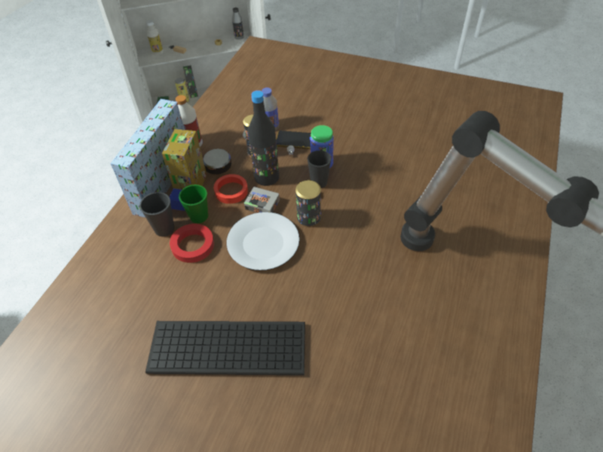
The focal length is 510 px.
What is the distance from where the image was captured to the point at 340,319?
48.30 inches

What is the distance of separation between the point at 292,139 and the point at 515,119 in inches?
29.09

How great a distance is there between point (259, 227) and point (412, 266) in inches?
16.79

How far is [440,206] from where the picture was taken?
1.276 m

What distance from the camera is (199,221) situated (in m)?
1.423

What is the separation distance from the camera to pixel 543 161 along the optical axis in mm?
1546

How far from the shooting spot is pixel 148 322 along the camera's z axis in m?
1.235

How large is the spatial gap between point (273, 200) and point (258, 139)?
17.6 cm

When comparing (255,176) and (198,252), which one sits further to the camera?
(255,176)

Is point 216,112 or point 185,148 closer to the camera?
point 185,148

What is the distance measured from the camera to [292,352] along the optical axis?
3.809 feet

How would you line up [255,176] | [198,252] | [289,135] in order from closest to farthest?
[198,252]
[255,176]
[289,135]

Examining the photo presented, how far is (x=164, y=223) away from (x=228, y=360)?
1.387 ft

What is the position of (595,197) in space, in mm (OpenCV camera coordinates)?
(542, -52, 939)

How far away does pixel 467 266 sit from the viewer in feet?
4.307

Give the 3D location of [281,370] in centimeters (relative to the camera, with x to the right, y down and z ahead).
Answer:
(-4.5, 32.2, 113.4)

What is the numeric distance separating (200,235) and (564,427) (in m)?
1.321

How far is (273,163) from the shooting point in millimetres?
1460

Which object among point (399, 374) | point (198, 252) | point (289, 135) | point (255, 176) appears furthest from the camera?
point (289, 135)

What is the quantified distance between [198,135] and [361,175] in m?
0.528

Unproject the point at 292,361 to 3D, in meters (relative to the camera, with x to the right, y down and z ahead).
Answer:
(-0.021, 0.307, 1.146)

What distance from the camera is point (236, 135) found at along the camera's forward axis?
1.664 metres
